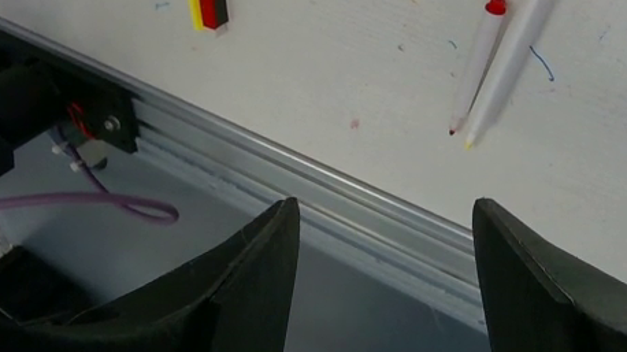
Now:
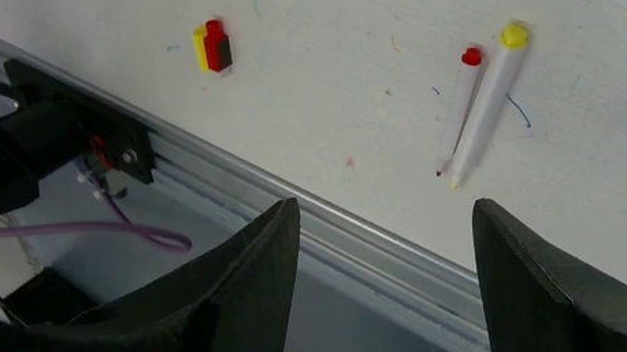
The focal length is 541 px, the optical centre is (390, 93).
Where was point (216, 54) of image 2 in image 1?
[212, 9]
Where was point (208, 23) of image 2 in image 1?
out of view
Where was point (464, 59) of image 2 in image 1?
[488, 9]
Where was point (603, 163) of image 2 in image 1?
out of view
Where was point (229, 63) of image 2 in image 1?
[225, 20]
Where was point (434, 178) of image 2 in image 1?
[447, 137]
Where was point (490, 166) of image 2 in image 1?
[508, 123]
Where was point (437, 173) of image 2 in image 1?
[450, 132]
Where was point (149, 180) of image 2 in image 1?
[133, 149]
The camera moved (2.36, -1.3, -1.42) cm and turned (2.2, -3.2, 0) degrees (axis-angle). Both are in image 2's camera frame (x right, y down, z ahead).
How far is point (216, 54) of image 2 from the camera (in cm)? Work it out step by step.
In image 1: (212, 9)
Lens distortion: small
Corrected for the turn = (212, 9) rotated by (-2.2, 3.2, 0) degrees = (246, 31)
Parallax in x = 246 - 216 = 30 px
Pixels from centre = 246 - 390 = -144 px
Depth = (focal length * move right - pixels from centre * move ahead) / parallax = (541 * 2.36 - (-144) * (-1.42)) / 30 = (1276.76 - 204.48) / 30 = 1072.28 / 30 = 35.7 cm
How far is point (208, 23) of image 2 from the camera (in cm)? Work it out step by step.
In image 1: out of view, so can't triangulate
Depth by eye ~ 34.9 cm
